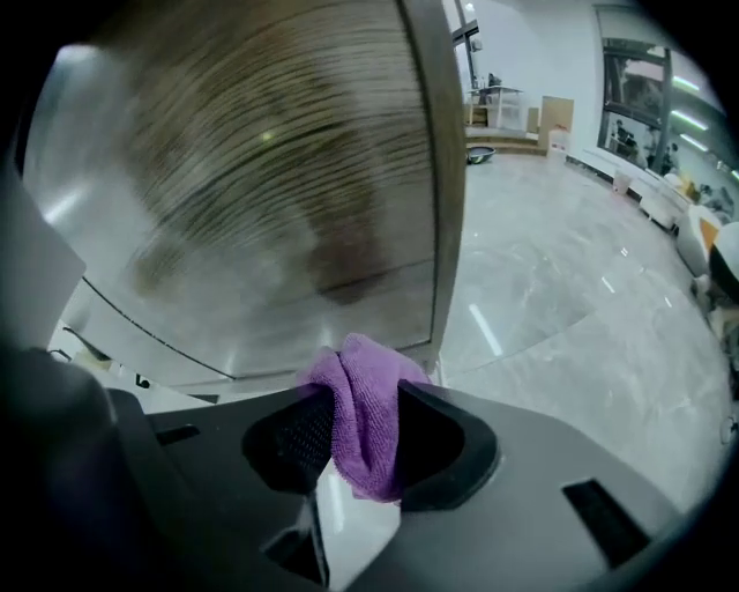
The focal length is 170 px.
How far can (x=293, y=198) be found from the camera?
3.33 inches

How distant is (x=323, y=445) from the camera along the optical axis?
0.259ft

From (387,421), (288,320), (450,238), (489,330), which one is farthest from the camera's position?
(489,330)

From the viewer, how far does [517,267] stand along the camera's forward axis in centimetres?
52.6

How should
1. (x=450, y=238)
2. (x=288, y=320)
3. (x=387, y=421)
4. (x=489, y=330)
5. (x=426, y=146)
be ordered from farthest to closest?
(x=489, y=330)
(x=288, y=320)
(x=450, y=238)
(x=387, y=421)
(x=426, y=146)

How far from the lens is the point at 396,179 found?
8.4 centimetres

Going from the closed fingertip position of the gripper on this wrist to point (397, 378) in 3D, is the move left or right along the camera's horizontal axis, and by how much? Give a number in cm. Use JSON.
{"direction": "right", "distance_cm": 2.4}

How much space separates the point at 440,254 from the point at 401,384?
95mm

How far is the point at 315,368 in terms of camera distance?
10.0 cm

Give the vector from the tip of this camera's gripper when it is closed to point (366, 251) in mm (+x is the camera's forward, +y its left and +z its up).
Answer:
(11, -4, 83)

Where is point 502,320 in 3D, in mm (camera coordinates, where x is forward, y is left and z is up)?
(439, -389, -75)

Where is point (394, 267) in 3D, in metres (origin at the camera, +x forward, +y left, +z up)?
(0.131, -0.018, 0.021)

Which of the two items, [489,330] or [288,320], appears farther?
[489,330]

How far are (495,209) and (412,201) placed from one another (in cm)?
102.6

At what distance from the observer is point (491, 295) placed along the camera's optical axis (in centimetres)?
49.7

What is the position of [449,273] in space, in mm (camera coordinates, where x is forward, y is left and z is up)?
(141, -68, 19)

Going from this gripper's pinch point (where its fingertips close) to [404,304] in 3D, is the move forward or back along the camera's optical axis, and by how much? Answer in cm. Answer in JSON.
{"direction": "forward", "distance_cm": 5.9}

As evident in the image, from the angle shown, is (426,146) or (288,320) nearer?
(426,146)

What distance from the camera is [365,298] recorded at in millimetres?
153

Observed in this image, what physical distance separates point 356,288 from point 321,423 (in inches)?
3.89

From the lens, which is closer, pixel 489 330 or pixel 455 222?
pixel 455 222

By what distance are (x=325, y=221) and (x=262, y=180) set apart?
42 mm

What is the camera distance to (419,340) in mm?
228

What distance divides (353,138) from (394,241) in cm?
6.5

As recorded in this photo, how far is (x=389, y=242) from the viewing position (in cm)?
11.4

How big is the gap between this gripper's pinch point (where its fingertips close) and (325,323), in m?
0.08

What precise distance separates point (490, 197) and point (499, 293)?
2.514 ft
